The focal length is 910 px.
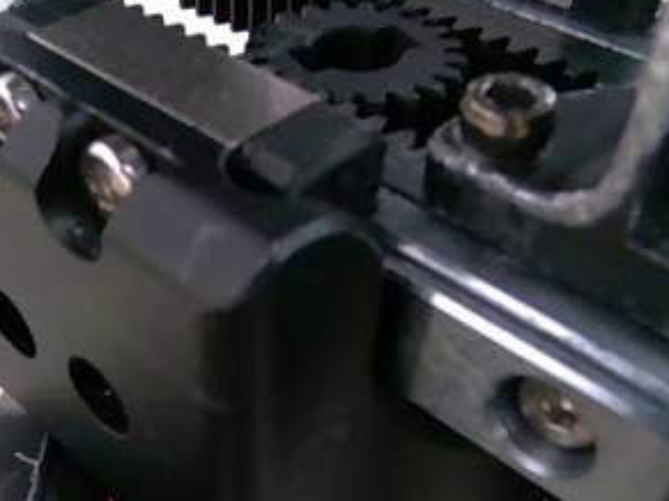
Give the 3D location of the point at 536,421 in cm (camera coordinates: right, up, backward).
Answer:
(1.2, -1.0, -5.5)

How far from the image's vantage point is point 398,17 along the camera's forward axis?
0.072 metres

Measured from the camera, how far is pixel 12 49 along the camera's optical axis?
60 millimetres

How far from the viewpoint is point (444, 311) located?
2.16 inches

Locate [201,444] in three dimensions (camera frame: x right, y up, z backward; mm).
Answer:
(-8, -12, -55)

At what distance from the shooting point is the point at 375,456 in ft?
0.203

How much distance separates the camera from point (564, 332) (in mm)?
53

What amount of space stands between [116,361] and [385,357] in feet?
0.056

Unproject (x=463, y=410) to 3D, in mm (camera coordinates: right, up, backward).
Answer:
(8, -10, -57)

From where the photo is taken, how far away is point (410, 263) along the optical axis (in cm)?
5.6

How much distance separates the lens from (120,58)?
60 millimetres

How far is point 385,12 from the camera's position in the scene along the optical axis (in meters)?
0.072

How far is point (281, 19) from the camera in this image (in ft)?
0.233
